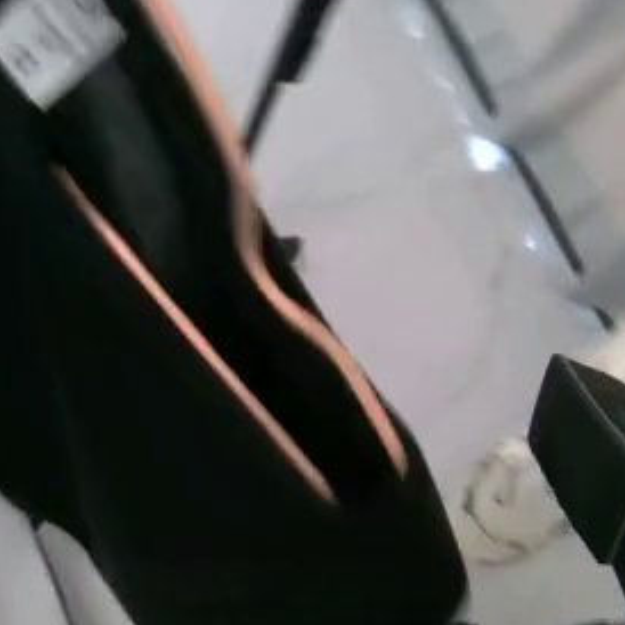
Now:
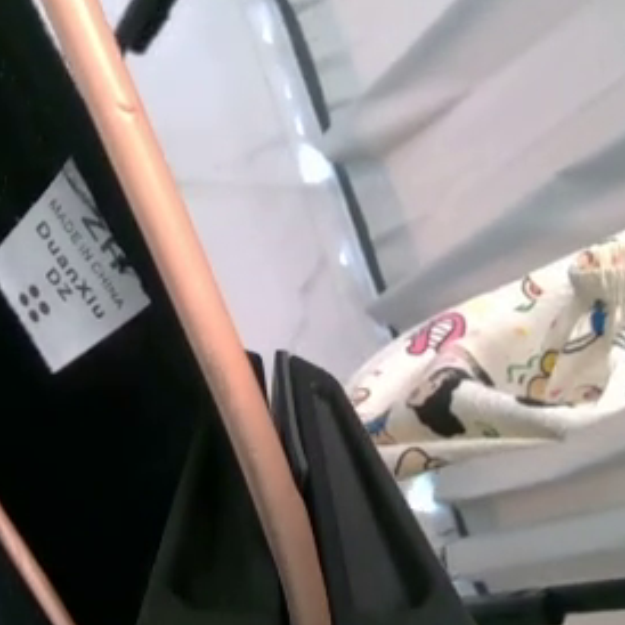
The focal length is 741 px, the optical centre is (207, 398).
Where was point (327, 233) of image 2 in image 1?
[508, 220]
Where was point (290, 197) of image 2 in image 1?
[463, 190]
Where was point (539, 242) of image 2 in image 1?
out of view
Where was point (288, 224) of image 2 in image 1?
[466, 220]
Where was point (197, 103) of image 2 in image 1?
[354, 116]
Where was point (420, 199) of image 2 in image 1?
[613, 166]
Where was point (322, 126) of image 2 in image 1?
[490, 111]
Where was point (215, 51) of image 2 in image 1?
[365, 60]
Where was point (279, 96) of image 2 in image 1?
[438, 91]
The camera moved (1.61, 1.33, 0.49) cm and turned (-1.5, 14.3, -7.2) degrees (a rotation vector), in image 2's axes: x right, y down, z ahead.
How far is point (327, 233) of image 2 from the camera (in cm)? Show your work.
In image 1: (508, 220)
Lens distortion: small
With the camera's turn undone = (508, 220) rotated by (1.5, -14.3, 7.2) degrees = (329, 238)
Parallax in y = 238 - 233 = 5 px, too small to triangulate
Depth by eye: about 162.9 cm
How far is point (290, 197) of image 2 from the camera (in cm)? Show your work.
In image 1: (463, 190)
Lens distortion: small
With the camera's turn undone = (463, 190) rotated by (1.5, -14.3, 7.2) degrees = (294, 202)
Parallax in y = 202 - 197 = 5 px, too small to triangulate
Depth by eye: about 161.0 cm
